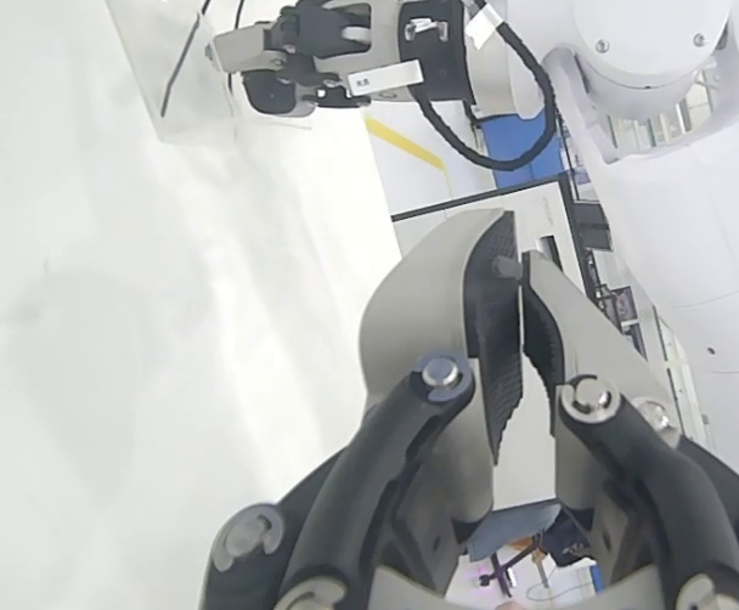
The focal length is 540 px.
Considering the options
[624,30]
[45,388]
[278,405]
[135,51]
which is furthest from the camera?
[278,405]

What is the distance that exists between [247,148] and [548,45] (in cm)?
22.7

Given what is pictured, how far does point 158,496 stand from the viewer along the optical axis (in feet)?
0.933

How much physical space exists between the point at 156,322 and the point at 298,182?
0.188 m

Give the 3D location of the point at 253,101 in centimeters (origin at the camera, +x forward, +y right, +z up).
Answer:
(34.2, -6.6, 12.5)

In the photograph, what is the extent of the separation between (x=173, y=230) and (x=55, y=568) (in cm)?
15.2

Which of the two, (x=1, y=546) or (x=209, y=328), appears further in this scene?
(x=209, y=328)

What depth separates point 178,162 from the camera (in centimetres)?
32.8

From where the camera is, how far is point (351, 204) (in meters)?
0.543

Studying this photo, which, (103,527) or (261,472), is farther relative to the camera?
(261,472)

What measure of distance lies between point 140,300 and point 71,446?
0.069 m

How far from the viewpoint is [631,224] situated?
0.256 meters

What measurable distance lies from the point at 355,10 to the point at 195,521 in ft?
0.864

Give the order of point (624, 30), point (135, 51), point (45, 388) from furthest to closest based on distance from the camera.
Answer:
1. point (135, 51)
2. point (45, 388)
3. point (624, 30)

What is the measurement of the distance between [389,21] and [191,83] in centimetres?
13.8

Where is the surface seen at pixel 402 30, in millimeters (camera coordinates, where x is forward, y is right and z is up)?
(267, 18, 141)

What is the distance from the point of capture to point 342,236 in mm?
511

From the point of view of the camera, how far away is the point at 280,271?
406 mm

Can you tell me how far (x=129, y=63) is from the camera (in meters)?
0.306

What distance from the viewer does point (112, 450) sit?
268mm

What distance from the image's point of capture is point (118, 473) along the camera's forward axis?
268mm

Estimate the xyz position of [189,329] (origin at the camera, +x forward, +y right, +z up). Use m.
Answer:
(0.318, -0.086, -0.010)
